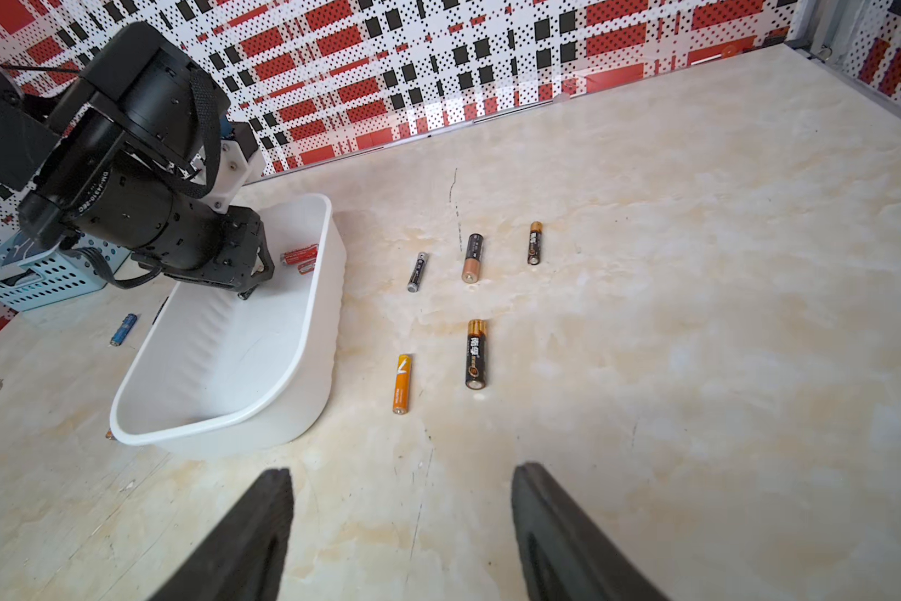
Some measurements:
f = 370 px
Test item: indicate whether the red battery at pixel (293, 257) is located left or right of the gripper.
left
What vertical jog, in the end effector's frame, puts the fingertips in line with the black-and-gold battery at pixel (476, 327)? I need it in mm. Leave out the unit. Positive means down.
65
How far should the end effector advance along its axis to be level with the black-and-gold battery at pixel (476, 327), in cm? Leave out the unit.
17.7
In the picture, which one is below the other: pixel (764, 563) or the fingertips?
pixel (764, 563)
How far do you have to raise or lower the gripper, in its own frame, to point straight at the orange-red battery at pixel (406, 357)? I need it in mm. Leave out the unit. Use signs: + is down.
88
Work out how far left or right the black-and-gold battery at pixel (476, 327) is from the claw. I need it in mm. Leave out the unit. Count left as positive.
-59
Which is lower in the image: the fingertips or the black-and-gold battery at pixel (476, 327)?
the fingertips
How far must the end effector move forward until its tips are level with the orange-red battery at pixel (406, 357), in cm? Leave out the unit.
17.2
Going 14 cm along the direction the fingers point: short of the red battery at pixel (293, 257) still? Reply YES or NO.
YES
